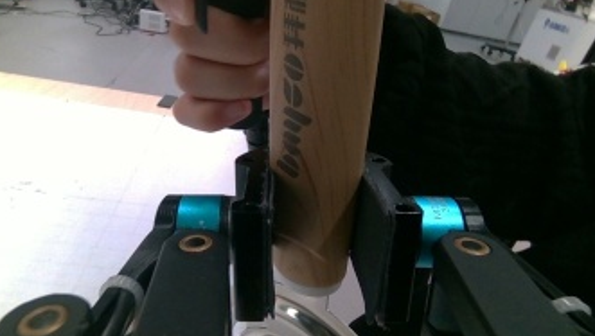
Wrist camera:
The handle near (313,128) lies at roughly 3 in from the camera.
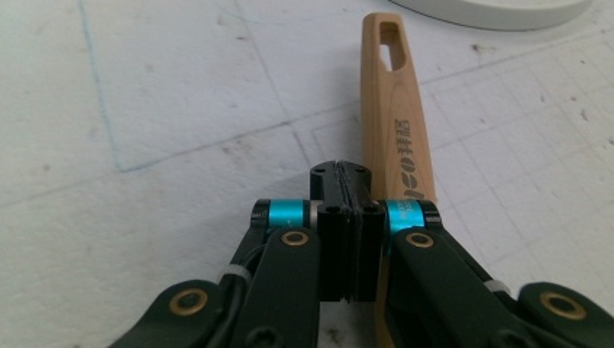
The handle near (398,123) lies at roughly 4 in from the camera.
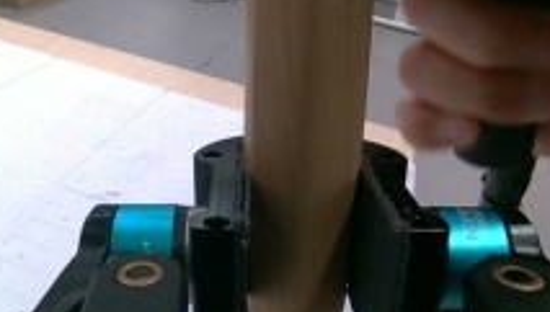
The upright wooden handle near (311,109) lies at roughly 3 in from the camera.
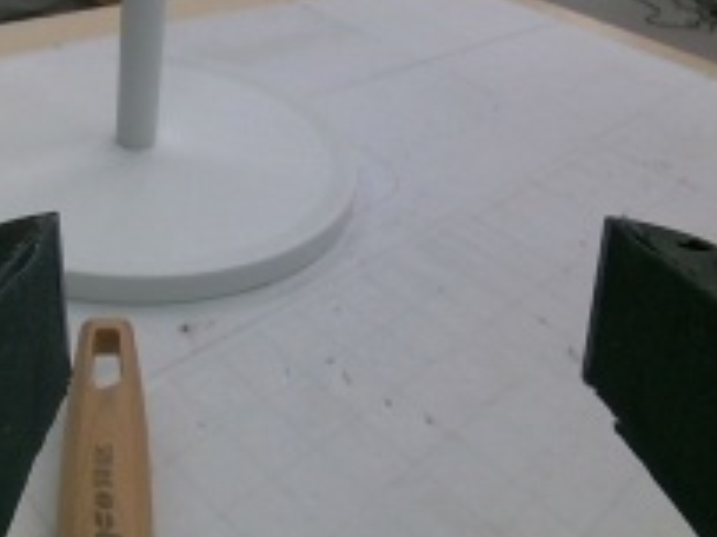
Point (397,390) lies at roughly 11 in from the camera.
